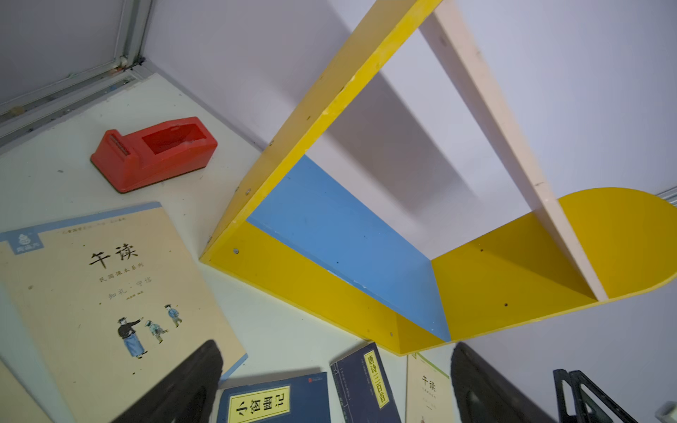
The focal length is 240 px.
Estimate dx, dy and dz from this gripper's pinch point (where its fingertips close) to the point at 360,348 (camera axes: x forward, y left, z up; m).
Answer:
(0.410, -0.052, -0.213)

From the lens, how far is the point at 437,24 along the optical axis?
0.165 metres

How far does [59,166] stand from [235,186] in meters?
0.237

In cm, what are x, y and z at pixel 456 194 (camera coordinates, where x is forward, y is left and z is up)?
(70.5, -35.7, 6.0)

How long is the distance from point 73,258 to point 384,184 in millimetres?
621

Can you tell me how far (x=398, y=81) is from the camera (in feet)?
1.675

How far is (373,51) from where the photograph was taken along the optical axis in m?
0.174

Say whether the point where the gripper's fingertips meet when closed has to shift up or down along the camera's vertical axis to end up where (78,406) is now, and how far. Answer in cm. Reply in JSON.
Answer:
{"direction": "down", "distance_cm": 12.2}

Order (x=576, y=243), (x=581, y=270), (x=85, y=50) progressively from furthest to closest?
(x=85, y=50), (x=581, y=270), (x=576, y=243)

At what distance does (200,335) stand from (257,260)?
0.137 m

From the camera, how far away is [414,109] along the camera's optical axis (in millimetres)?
548

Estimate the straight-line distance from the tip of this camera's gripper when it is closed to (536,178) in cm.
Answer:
23.6

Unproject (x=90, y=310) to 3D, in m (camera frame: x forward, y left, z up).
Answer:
(0.266, 0.276, -0.098)

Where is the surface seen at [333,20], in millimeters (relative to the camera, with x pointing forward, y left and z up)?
(447, 6, 345)

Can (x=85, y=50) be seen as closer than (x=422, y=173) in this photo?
Yes

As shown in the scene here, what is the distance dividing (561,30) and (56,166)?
0.833 meters

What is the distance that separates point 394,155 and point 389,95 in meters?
0.146

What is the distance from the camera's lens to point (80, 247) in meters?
0.284

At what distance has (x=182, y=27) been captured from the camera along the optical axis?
1.507 feet

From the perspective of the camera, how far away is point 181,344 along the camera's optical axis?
30.7 cm

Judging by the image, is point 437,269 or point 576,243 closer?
point 576,243

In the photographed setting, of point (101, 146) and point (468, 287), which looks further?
point (468, 287)

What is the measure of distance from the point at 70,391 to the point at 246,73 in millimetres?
531

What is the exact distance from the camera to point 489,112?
0.188 m

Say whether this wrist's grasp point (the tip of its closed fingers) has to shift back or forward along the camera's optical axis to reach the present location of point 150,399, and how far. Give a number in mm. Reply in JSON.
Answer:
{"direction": "back", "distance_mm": 31}

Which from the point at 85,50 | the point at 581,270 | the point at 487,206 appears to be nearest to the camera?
the point at 581,270

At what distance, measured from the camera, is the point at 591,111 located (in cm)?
53.2
